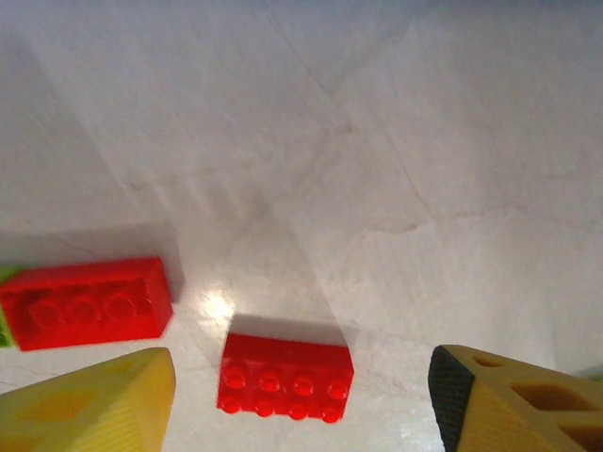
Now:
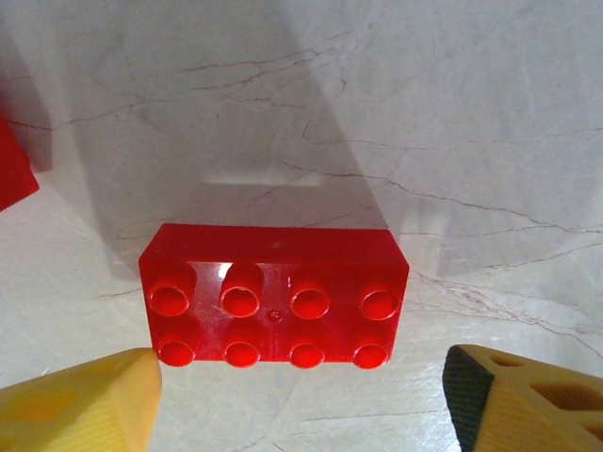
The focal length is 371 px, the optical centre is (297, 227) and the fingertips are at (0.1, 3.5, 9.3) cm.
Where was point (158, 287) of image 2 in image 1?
[231, 373]
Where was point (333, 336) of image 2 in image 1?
[313, 404]
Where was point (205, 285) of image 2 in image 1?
[252, 373]
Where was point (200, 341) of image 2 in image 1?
[245, 401]
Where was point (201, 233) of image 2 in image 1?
[252, 342]
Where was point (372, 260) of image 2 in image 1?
[336, 366]
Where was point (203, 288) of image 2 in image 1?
[251, 374]
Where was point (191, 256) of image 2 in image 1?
[247, 357]
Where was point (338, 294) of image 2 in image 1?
[318, 384]
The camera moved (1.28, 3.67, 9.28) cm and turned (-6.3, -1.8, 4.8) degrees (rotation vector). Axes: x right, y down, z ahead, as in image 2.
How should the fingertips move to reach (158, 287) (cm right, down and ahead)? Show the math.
Match in image 1: (231, 373)
Lens distortion: small
Corrected for the turn = (231, 373) rotated by (6.3, 1.8, -4.8) degrees = (255, 331)
Parallax in x = 255 - 158 = 97 px
Pixels from centre = 255 - 297 = -42 px
Depth = (focal length * move right - pixels from centre * move ahead) / parallax = (371 * 1.28 - (-42) * 9.28) / 97 = (474.88 - (-389.76)) / 97 = 864.64 / 97 = 8.9 cm
Right of the camera = (x - centre x) * depth / focal length = (158 - 297) * 8.9 / 371 = -3.3 cm
Down from the camera = (y - centre y) * depth / focal length = (287 - 227) * 8.9 / 371 = 1.4 cm
From the fingertips = (right, down, depth) - fingertips = (-3.3, 1.4, 8.9) - (0.1, 3.5, 9.3) = (-3.4, -2.1, -0.4) cm
Would the fingertips close on that exact spot? no
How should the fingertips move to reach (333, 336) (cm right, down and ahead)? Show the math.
Match in image 1: (313, 404)
Lens distortion: small, but the shift is too small to rely on once the turn is undone
Depth ~ 9.3 cm
Right of the camera = (x - centre x) * depth / focal length = (333 - 297) * 9.3 / 371 = 0.9 cm
Down from the camera = (y - centre y) * depth / focal length = (336 - 227) * 9.3 / 371 = 2.7 cm
From the fingertips = (right, down, depth) - fingertips = (0.9, 2.7, 9.3) - (0.1, 3.5, 9.3) = (0.8, -0.8, 0.0) cm
Would the fingertips close on that exact spot? yes
